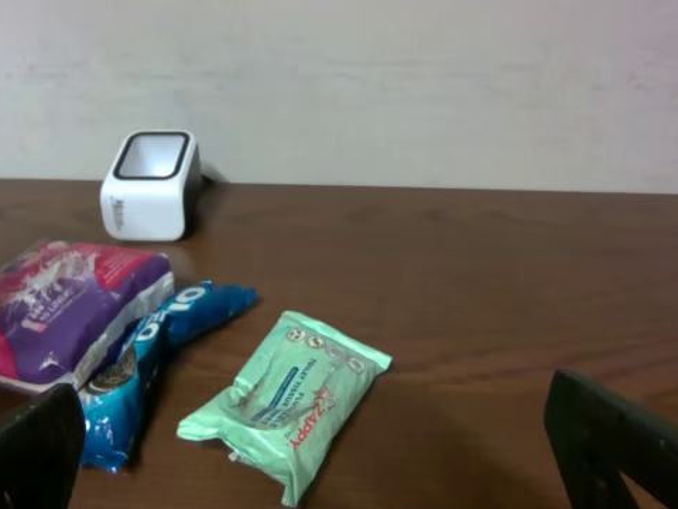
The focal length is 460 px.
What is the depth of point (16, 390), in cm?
31.5
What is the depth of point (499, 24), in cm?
49.8
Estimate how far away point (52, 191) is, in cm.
61.5
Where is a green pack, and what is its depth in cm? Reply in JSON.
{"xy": [276, 416], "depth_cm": 25.6}
